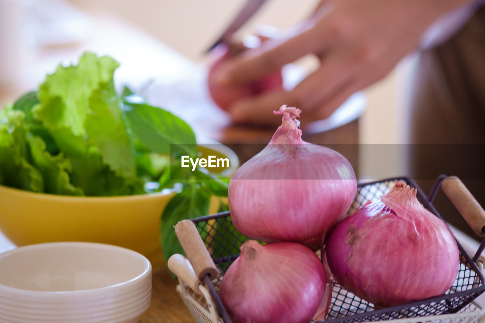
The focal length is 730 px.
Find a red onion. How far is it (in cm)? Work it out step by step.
Location: (291, 188)
Edges: (236, 228), (339, 153)
Apparent span = sqrt((339 - 236)^2 + (228 - 153)^2) = 127 px
Physical span: about 7.4 cm
Distance = focal length * physical span / apparent span = 730 * 7.4 / 127 = 42.5 cm
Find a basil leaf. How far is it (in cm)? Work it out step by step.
Location: (180, 212)
Edges: (164, 256), (197, 187)
Apparent span = sqrt((197 - 164)^2 + (256 - 187)^2) = 76 px
Physical span: about 5.7 cm
Distance = focal length * physical span / apparent span = 730 * 5.7 / 76 = 54.8 cm
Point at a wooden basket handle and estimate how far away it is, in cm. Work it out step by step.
Location: (196, 250)
Edges: (180, 221), (211, 280)
Apparent span = sqrt((211 - 180)^2 + (280 - 221)^2) = 67 px
Physical span: about 3.7 cm
Distance = focal length * physical span / apparent span = 730 * 3.7 / 67 = 40.3 cm
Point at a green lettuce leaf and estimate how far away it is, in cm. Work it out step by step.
Location: (86, 115)
Edges: (62, 66), (121, 176)
Apparent span = sqrt((121 - 62)^2 + (176 - 66)^2) = 125 px
Physical span: about 9.4 cm
Distance = focal length * physical span / apparent span = 730 * 9.4 / 125 = 54.9 cm
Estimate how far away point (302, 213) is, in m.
0.415
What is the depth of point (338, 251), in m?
0.419
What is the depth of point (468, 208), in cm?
45.6
